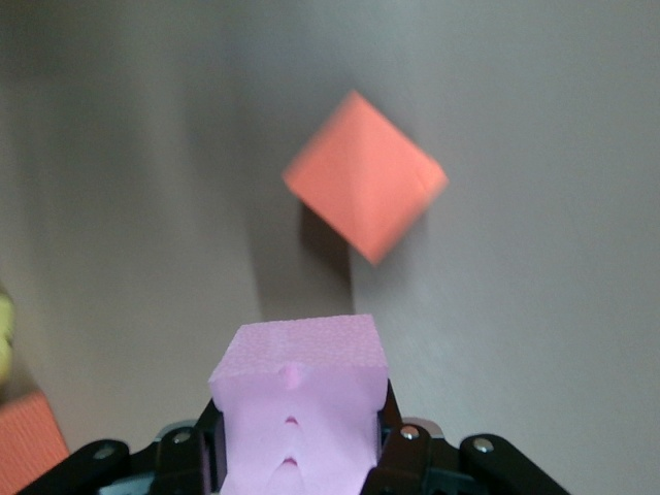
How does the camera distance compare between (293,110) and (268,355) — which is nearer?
(268,355)

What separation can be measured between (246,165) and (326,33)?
0.332 ft

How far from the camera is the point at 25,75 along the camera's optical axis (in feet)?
0.923

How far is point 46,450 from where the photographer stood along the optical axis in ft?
0.917

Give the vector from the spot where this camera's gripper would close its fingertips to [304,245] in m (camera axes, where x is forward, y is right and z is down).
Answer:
(0.107, -0.008, -0.062)

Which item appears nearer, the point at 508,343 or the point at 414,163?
the point at 414,163

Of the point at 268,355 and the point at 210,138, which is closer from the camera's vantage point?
the point at 268,355

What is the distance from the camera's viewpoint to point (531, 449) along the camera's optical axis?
26.5cm

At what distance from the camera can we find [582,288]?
0.256 meters

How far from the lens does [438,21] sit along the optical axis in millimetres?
254

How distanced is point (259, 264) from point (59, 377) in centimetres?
17.6

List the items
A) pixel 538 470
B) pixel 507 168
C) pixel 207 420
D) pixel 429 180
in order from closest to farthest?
pixel 538 470 → pixel 207 420 → pixel 429 180 → pixel 507 168

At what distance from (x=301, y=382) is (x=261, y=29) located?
23.5 cm

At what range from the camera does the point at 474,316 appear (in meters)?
0.263

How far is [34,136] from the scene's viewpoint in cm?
28.3

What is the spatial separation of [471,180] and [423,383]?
13.8 cm

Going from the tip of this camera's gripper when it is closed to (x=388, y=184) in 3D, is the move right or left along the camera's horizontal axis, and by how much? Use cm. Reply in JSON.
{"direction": "right", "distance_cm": 4.0}

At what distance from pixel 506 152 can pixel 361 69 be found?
0.108 metres

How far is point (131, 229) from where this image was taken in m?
0.281

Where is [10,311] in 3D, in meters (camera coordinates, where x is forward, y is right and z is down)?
(0.288, -0.234, 0.046)

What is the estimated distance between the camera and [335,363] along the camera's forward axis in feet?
0.439

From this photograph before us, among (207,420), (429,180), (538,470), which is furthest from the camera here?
(429,180)

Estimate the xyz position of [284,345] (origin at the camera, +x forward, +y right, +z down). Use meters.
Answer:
(0.152, -0.018, 0.037)

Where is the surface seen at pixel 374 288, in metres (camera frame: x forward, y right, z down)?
(0.268, 0.028, 0.026)

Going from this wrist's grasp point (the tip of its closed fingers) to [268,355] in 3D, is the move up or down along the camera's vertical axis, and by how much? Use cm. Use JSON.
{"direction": "up", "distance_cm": 2.1}

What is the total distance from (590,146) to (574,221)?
0.156 feet

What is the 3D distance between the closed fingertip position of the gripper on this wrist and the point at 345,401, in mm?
35
